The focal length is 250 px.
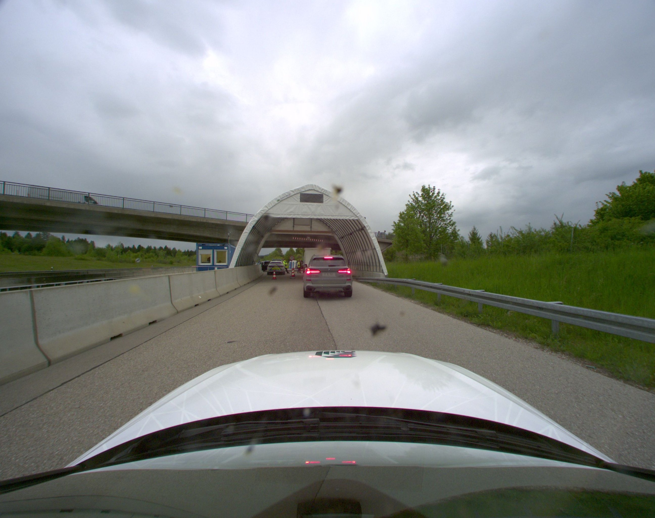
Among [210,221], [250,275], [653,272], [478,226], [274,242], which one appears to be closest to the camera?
[653,272]

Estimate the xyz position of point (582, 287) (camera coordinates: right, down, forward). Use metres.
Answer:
(6.51, 0.78, 6.38)

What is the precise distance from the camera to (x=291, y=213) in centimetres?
1661

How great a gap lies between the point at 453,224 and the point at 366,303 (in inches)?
1064

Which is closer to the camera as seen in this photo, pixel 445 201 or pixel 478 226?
pixel 445 201

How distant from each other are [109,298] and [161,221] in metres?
28.1

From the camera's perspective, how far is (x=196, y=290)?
8.85 m

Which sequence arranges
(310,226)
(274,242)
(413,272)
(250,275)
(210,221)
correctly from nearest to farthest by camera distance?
(413,272) → (250,275) → (310,226) → (210,221) → (274,242)

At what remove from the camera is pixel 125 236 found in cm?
3428

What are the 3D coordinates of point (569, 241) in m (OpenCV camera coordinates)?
(12.40, -0.83, 12.81)

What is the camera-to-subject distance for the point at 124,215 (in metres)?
25.6

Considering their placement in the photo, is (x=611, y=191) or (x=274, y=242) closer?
(x=611, y=191)

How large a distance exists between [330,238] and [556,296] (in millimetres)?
37621

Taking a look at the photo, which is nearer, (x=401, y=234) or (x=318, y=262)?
(x=318, y=262)

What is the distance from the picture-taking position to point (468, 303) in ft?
26.2

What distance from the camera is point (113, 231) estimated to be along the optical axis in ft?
98.2

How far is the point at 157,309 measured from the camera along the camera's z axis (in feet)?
21.4

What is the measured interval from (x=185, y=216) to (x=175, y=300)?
27330 mm

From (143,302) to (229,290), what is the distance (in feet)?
20.0

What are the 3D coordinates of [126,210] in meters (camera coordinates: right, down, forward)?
(-20.88, -4.76, 24.94)

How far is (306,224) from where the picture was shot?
26.8m

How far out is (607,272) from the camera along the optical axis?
6.65 meters

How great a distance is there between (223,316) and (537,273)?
998cm
